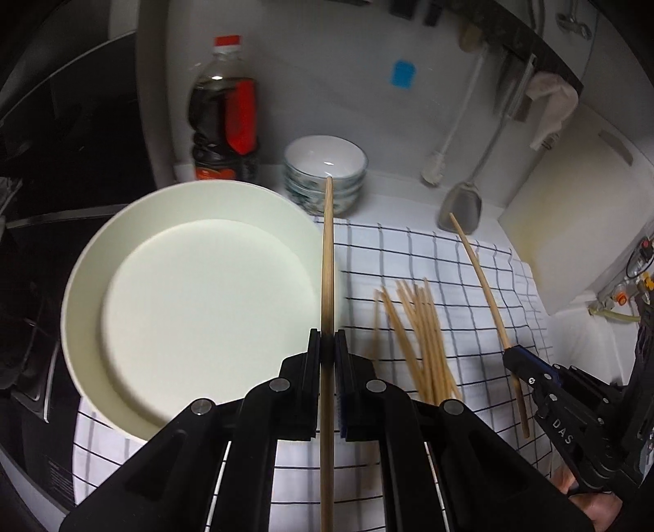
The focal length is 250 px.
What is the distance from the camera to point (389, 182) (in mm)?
442

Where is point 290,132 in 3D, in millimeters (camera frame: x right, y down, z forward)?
(-59, -228, 358)

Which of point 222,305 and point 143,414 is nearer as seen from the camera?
point 143,414

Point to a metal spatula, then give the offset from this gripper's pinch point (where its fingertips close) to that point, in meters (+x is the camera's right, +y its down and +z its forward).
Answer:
(461, 205), offset (0.234, -0.154, 0.251)

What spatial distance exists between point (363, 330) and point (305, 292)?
8.0 cm

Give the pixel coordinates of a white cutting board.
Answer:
(572, 229)

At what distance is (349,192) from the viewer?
0.330 metres

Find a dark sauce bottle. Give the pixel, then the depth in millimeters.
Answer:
(222, 119), 244 millimeters

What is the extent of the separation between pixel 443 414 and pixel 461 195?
41.1 centimetres

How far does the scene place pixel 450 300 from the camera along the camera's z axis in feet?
1.108

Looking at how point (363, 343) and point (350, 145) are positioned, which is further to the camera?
point (350, 145)

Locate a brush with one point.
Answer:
(441,156)

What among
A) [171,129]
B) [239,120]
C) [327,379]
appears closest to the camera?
[327,379]

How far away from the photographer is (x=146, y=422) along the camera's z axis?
152mm

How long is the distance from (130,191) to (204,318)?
28.2cm

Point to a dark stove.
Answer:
[36,229]

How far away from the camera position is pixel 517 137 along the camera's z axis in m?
0.341

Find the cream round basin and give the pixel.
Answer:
(196,303)

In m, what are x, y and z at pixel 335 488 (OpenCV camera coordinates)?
(0.008, 0.204, 0.175)

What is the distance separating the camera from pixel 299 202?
0.342 meters

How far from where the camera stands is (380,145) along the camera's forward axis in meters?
0.387

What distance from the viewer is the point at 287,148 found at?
323 mm

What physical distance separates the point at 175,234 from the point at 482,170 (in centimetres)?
56.5
